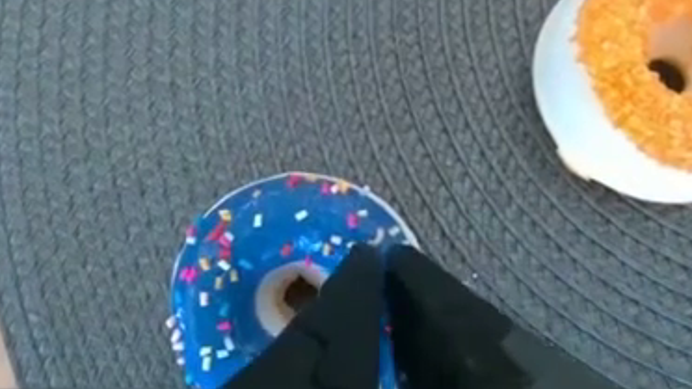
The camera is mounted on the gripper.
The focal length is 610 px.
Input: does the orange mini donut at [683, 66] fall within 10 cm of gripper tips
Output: yes
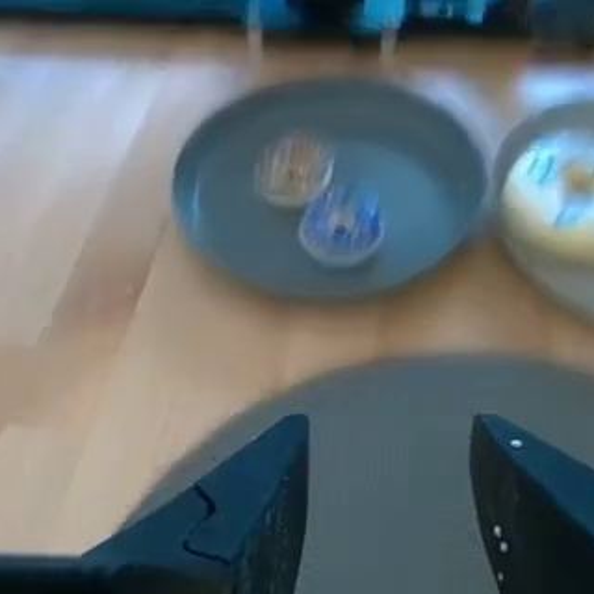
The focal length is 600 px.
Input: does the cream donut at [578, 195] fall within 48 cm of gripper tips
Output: yes
